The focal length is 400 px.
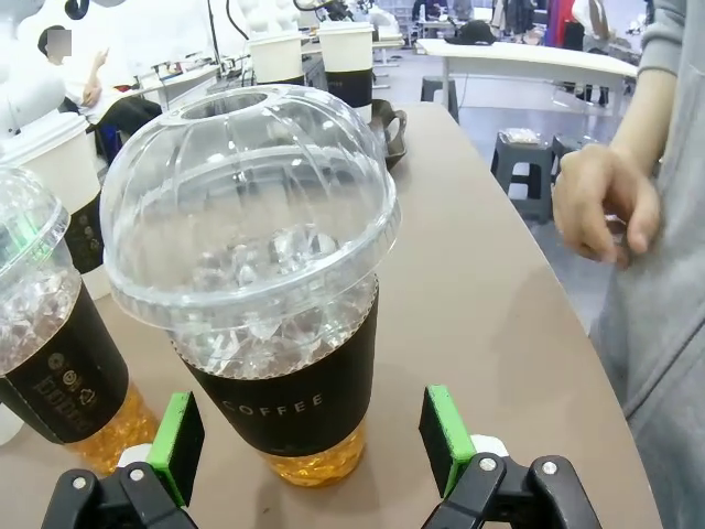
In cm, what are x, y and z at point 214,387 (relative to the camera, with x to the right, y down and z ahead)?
(-4.3, 3.5, 11.6)

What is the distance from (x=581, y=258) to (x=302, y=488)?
187.8cm

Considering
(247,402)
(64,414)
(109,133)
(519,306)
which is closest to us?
(247,402)

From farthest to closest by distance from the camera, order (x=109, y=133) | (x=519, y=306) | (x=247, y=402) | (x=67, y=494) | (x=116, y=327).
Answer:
(x=109, y=133), (x=116, y=327), (x=519, y=306), (x=247, y=402), (x=67, y=494)

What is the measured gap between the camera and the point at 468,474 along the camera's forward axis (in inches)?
3.23

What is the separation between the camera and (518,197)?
6.611 feet

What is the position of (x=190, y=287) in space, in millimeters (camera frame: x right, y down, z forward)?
(-37, 3, 86)

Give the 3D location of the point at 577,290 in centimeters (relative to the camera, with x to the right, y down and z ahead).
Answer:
(96.5, 6.7, 152.3)

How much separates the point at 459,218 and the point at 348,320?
0.953 ft

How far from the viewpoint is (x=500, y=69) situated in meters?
1.51

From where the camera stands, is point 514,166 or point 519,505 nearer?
point 519,505

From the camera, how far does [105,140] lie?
8.925 ft

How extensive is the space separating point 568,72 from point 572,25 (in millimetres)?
3612

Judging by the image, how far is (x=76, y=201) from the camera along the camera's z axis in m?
0.27

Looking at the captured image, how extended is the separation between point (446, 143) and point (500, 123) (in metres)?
3.27

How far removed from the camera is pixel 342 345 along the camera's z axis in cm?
11.6

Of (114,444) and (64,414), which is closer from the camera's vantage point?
(64,414)

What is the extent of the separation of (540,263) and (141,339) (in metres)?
0.33

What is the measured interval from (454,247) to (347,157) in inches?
10.25

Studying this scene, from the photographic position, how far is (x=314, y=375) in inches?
4.51

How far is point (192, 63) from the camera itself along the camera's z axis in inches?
79.34

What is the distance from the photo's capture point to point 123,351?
0.27m

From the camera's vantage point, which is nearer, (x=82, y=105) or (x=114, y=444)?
(x=114, y=444)
